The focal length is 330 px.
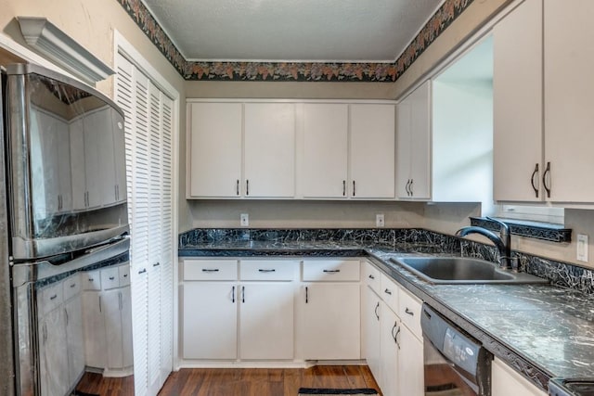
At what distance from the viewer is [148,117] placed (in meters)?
2.09

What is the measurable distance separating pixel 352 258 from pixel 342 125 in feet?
3.72

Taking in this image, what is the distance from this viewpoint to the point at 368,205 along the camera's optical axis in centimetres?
314

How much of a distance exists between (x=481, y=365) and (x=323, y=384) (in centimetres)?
161

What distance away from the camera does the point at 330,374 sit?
8.18ft

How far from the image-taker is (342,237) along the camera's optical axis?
3.08m

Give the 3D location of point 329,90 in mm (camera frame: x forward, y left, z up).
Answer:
(2941, -293, 956)

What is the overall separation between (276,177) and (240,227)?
0.62 metres

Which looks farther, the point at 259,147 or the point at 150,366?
the point at 259,147

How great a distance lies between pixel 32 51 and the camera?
3.44 feet

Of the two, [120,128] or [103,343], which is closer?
[103,343]

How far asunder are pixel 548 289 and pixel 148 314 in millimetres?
2147

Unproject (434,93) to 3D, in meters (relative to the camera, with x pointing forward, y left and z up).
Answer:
(2.22, -0.92, 0.70)

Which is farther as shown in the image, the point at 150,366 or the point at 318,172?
the point at 318,172

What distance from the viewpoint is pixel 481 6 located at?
1.61 m

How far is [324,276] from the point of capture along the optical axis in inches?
101

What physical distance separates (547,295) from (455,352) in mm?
537

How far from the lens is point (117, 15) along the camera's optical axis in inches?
65.5

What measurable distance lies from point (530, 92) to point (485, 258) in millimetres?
1124

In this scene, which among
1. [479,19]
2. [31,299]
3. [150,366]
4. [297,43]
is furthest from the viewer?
[297,43]

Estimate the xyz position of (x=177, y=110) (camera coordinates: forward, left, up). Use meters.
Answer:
(2.61, 0.94, 0.69)

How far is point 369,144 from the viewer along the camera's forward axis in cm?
287

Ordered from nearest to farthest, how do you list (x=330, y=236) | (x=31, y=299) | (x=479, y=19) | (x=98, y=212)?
(x=31, y=299) → (x=98, y=212) → (x=479, y=19) → (x=330, y=236)
